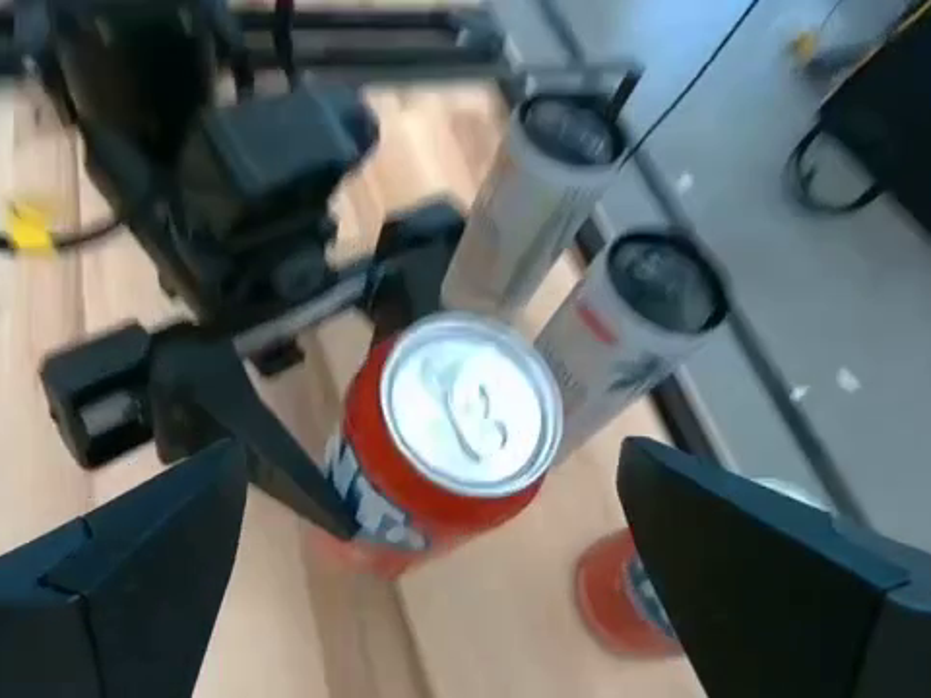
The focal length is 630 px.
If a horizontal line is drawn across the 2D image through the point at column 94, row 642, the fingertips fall above it.
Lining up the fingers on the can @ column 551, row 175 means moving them 66mm right and 31mm up.
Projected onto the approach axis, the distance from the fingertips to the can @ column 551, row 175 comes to 206mm.
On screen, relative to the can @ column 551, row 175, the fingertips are lower.
